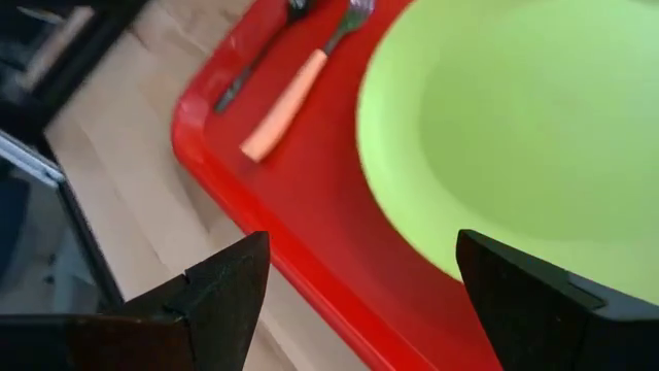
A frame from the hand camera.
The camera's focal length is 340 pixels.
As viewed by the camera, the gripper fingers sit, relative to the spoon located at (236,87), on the right.
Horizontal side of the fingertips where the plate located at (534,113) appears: right
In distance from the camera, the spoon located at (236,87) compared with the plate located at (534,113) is farther.
